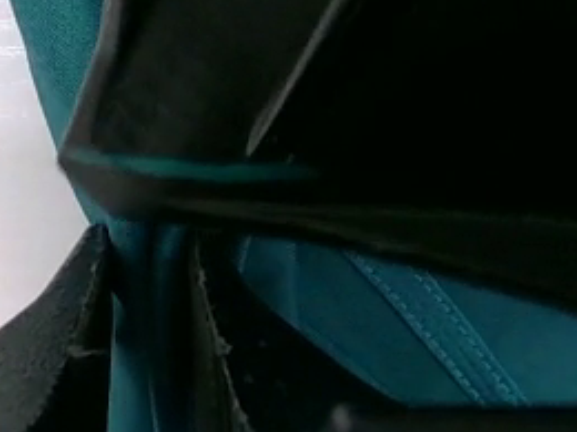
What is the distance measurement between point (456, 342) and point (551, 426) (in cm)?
13.9

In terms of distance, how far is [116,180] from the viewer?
10.9 centimetres

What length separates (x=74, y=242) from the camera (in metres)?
0.15

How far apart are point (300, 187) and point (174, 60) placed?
20 millimetres

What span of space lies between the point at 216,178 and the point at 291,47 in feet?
0.07

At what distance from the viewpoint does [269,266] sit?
154 millimetres

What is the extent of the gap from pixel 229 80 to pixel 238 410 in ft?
0.12

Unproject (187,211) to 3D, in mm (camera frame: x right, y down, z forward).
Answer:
(-12, -1, 104)

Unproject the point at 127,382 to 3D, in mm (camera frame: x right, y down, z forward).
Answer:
(-26, 27, 142)

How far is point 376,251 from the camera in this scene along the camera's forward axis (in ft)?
0.30

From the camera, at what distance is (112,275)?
0.14 m

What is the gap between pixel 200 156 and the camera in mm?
103

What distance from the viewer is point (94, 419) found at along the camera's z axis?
3.84 inches

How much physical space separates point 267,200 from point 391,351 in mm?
80

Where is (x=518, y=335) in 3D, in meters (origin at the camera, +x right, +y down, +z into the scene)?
(0.043, 0.023, 0.177)

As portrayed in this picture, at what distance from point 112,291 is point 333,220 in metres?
0.05

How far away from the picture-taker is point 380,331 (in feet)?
0.55

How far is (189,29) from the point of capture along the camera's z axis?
0.09 meters
